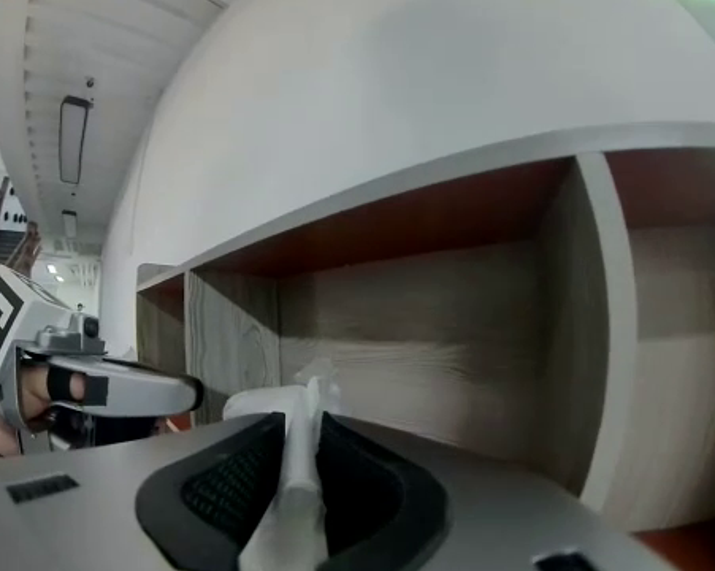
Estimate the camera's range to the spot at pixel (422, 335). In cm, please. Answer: 22.7 cm
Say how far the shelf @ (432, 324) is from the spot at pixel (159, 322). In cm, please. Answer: 51.9 cm
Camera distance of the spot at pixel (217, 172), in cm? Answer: 46.2 cm
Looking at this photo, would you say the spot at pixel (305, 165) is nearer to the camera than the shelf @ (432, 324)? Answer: no
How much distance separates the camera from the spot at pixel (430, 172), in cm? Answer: 10.2 cm
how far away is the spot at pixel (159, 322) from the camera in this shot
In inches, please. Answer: 15.6 in
